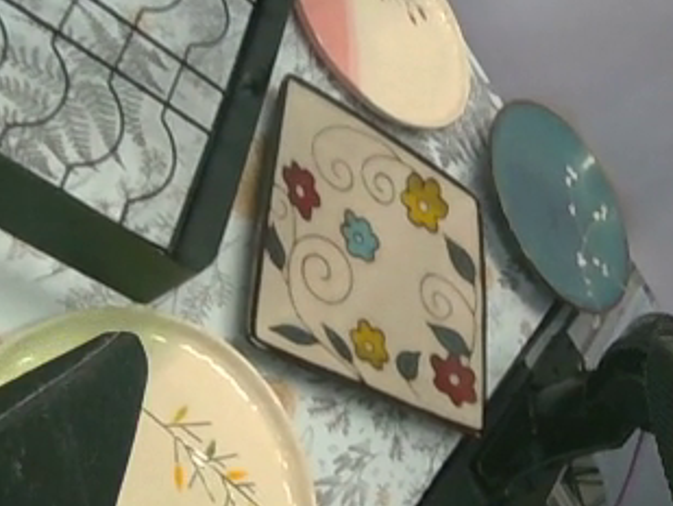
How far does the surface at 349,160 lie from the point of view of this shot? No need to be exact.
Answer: approximately 621 millimetres
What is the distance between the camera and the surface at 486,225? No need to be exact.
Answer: approximately 731 millimetres
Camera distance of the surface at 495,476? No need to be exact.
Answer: approximately 609 millimetres
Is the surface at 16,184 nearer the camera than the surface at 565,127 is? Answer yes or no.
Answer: yes
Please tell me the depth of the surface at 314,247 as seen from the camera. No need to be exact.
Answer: approximately 567 millimetres
